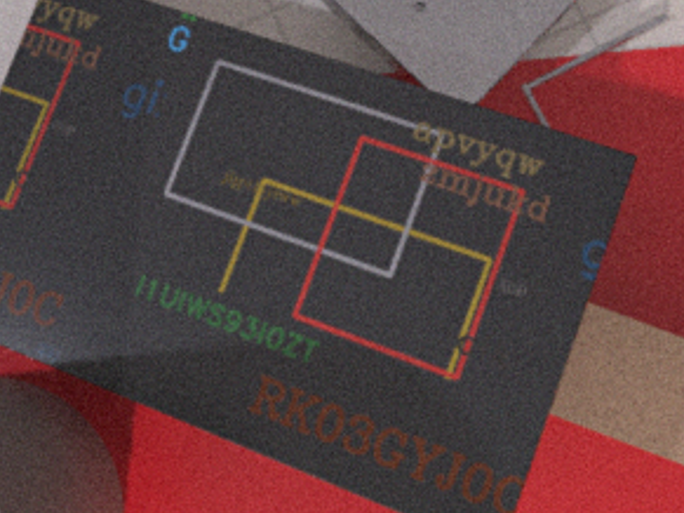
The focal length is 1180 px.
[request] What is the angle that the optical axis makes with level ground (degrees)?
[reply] 87
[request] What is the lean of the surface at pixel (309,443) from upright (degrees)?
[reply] 78
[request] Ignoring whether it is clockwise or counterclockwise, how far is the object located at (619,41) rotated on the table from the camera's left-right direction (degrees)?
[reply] 27
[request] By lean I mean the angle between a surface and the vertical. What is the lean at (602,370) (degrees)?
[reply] 90
